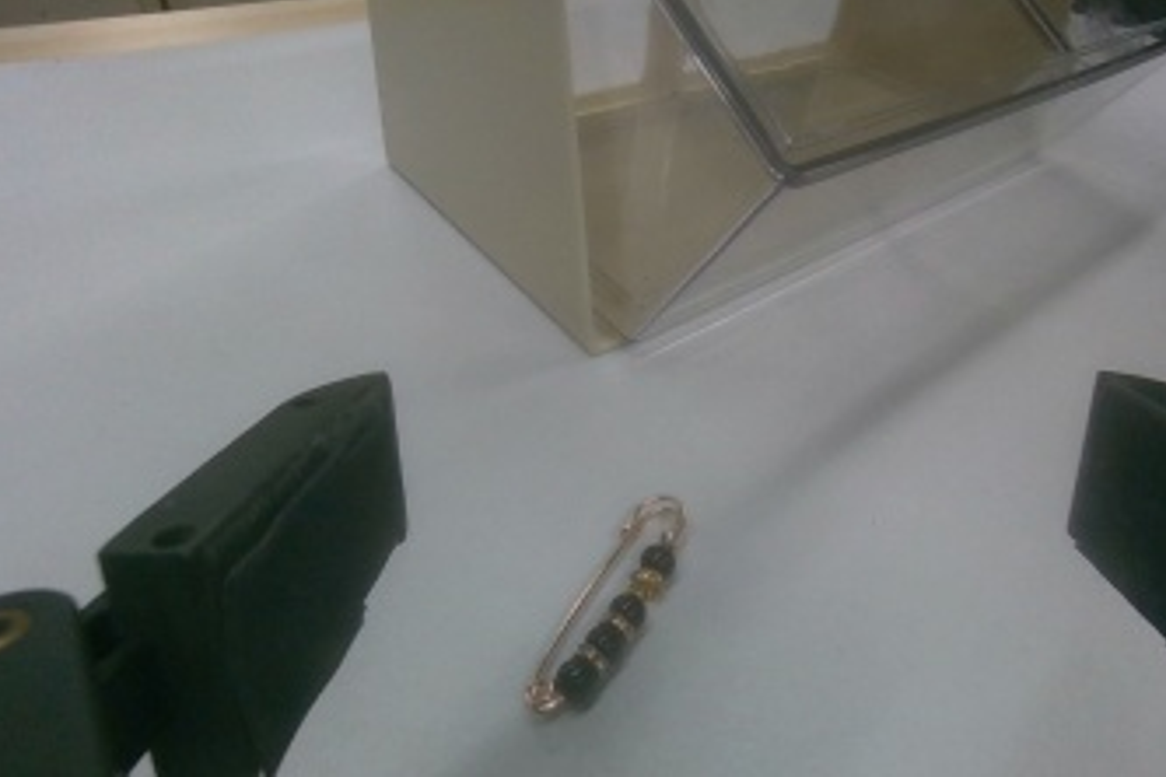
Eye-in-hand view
Query: Is the beaded pin at (558,691)'s width bigger than 3 centimetres? (Y/N)
Result: N
Query: Distance of the beaded pin at (558,691) from the lens? Answer in a sentence.
Result: It's roughly 14.5 centimetres from the lens.
